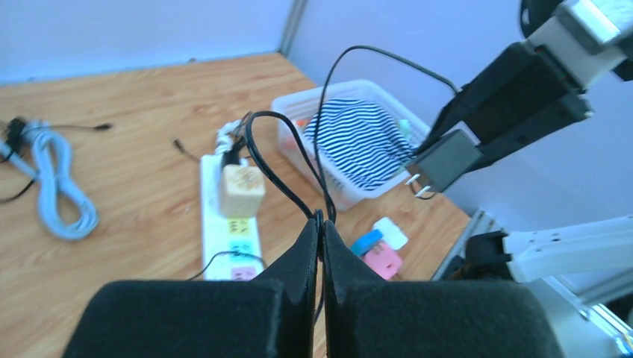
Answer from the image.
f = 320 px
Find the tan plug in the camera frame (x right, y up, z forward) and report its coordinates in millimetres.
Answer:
(-111, -10, 452)
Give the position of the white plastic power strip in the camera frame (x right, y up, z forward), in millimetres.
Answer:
(-134, -74, 468)
